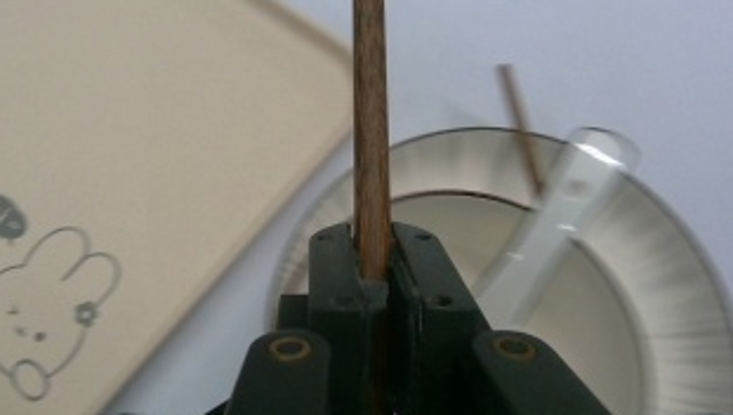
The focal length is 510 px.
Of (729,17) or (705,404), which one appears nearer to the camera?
(705,404)

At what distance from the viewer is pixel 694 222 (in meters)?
0.258

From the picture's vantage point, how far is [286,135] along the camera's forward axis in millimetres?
266

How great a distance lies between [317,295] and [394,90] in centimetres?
21.5

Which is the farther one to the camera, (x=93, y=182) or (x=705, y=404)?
(x=93, y=182)

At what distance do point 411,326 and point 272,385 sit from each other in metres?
0.024

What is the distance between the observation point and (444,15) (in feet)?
0.976

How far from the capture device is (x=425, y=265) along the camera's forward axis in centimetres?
9.0

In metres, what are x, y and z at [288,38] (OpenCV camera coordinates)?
(-0.043, -0.093, 0.286)

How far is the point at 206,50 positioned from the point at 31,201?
4.82 inches

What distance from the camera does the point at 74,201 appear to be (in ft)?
0.825

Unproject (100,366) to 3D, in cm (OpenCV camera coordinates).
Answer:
(-12.3, 7.3, 22.3)

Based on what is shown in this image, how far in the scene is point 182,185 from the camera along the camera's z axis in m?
0.256

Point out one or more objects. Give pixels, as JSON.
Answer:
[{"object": "chopstick", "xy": [371, 97]}]

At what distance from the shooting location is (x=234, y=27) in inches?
11.37

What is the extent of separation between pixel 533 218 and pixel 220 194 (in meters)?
0.153

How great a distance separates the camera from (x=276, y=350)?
0.071 m
